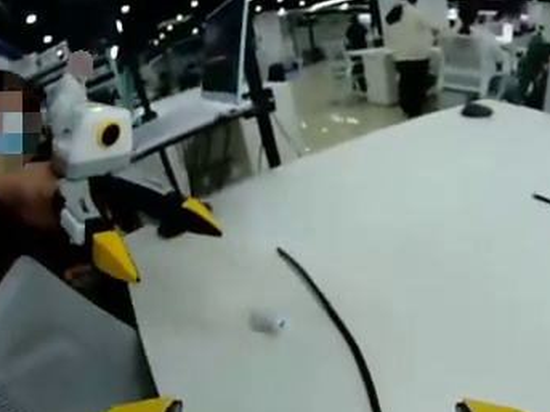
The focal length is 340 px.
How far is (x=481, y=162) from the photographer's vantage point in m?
0.56

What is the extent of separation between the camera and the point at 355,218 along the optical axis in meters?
0.47

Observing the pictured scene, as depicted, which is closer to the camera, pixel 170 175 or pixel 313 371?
pixel 313 371

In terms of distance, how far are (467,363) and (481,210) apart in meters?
0.27

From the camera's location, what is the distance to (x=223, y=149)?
250.8 cm

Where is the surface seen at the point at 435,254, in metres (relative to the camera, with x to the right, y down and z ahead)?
(0.187, 0.054, 0.363)

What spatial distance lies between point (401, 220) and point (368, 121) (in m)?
3.52

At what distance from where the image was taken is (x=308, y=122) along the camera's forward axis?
4112 millimetres

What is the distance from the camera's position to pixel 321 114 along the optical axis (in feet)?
14.16

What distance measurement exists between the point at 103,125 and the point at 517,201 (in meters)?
0.54

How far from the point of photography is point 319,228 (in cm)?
46.7

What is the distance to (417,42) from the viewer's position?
9.998ft

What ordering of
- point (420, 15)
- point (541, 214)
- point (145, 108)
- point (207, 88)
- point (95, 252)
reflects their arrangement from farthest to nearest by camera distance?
point (420, 15) → point (145, 108) → point (207, 88) → point (541, 214) → point (95, 252)

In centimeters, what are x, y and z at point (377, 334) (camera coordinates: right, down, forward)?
(9.3, 11.6, 28.3)

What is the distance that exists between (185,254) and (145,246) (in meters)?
0.10

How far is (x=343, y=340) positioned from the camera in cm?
28.6

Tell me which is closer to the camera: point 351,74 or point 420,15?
point 420,15

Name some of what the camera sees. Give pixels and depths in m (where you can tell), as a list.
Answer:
- gland (266, 321): 0.330 m
- cable (372, 391)
